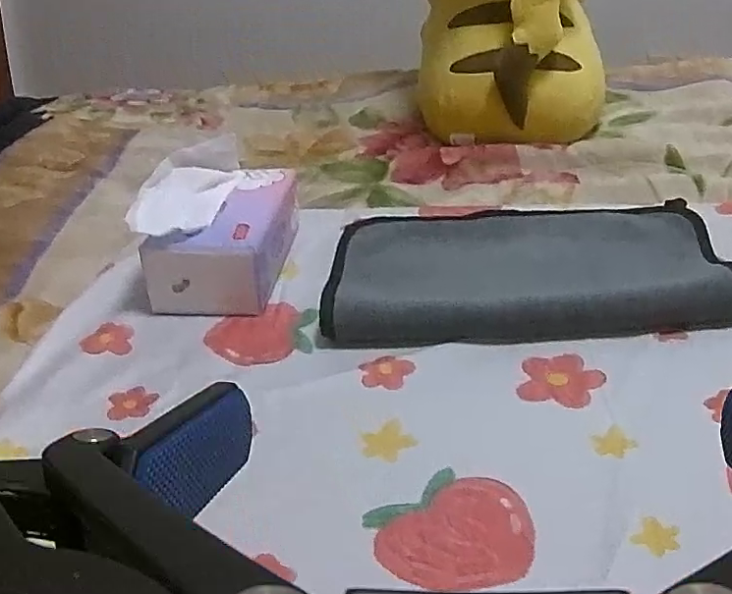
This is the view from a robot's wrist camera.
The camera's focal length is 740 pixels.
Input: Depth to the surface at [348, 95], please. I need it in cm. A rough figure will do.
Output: 106
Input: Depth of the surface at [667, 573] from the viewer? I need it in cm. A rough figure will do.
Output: 30
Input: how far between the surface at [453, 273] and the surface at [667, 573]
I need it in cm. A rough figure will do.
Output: 28
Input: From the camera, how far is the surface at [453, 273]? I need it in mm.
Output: 533
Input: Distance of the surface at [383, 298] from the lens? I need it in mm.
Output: 493
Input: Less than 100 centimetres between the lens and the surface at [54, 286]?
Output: Yep
